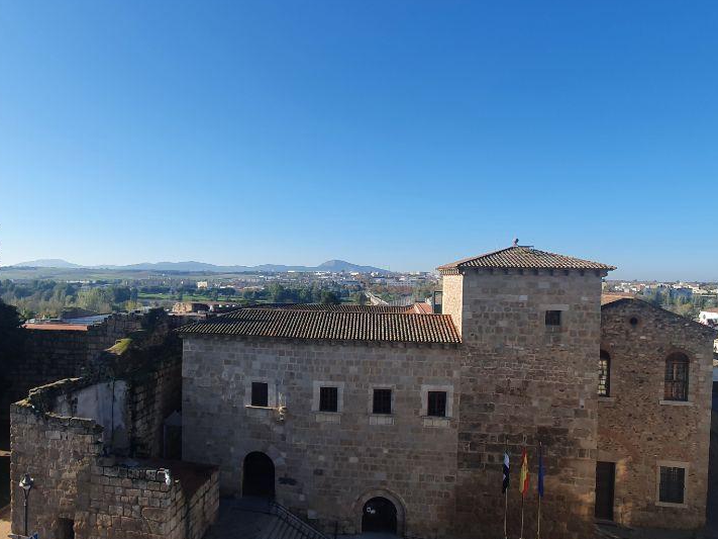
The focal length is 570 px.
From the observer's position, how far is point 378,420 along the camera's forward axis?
852 inches

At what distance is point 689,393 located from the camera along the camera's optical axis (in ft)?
82.9

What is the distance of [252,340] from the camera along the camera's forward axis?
2206cm

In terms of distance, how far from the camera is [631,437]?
83.7ft

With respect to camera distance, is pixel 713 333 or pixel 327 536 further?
pixel 713 333

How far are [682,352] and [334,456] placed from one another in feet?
50.1

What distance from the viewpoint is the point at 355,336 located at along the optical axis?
858 inches

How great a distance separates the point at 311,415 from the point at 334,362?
2.24 meters

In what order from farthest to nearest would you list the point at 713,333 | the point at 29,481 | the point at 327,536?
the point at 713,333 > the point at 327,536 > the point at 29,481

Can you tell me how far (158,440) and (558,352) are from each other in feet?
54.1

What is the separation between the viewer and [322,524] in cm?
2166

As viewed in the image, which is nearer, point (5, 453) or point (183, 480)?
point (183, 480)

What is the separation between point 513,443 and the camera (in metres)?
21.5

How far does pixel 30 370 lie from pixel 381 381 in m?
18.4

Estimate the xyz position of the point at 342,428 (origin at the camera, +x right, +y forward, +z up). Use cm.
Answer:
(-69, 2174, -617)

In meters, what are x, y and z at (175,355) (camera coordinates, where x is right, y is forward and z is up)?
(-8.58, 25.63, -4.07)

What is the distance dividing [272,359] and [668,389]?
55.1ft

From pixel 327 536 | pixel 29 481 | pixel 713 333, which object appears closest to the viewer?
pixel 29 481

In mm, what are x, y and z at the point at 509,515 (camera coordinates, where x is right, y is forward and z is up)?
(5498, 21539, -9218)

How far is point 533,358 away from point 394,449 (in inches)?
242

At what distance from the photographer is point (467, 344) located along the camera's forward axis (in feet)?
70.8

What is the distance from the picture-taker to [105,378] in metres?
20.3

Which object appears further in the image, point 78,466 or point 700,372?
point 700,372
